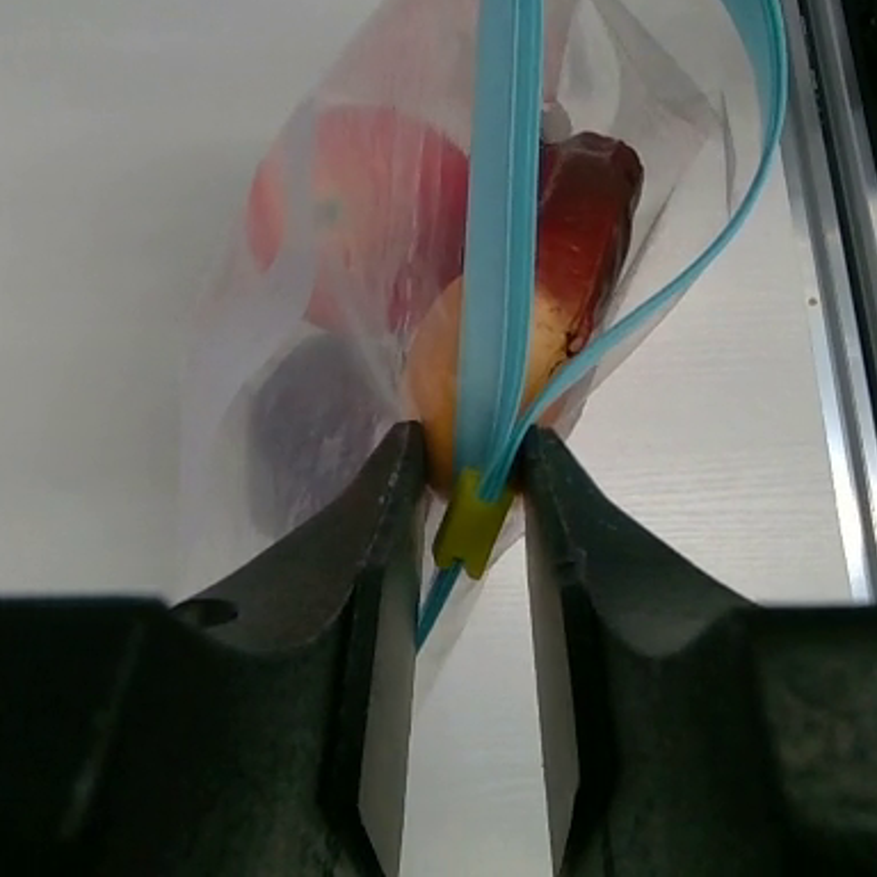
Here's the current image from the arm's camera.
Query: Would you say the food at (588, 170) is left or right of the gripper?
Result: Pretty sure it's right.
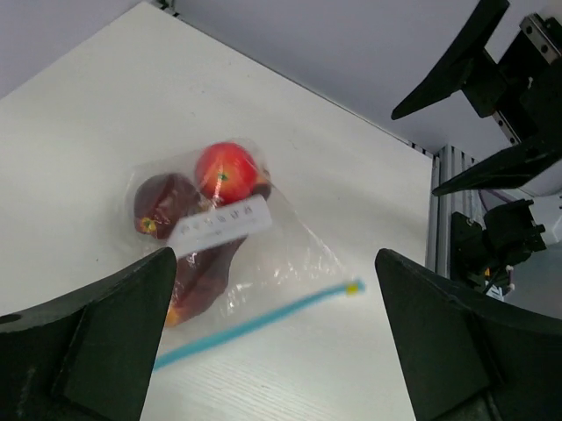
Query: Would you say the bag at (252, 263) is left or right of the gripper?
Result: Pretty sure it's left.
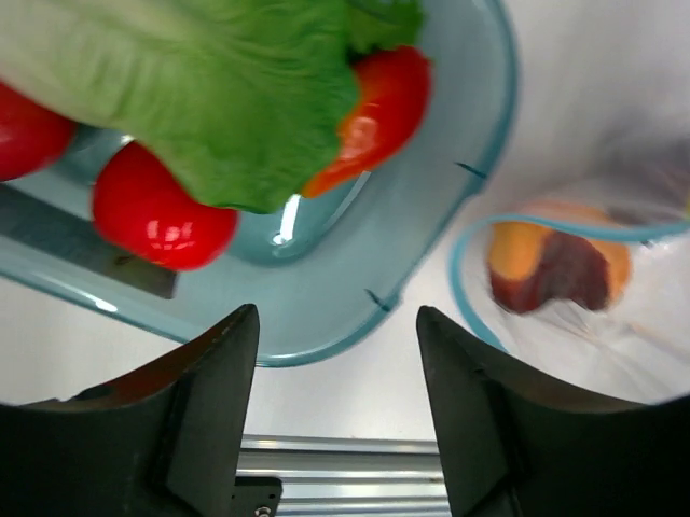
Query: Would you say the food at (145, 212) is left or right of the gripper?
Result: Pretty sure it's left.
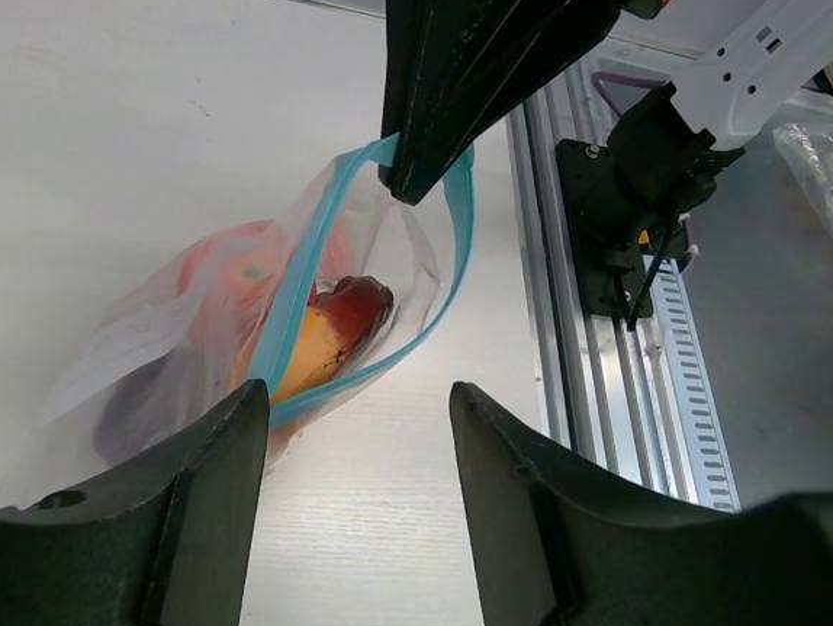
Query: Would you say the bag at (109, 400) is left or right of the gripper?
Result: Pretty sure it's left.
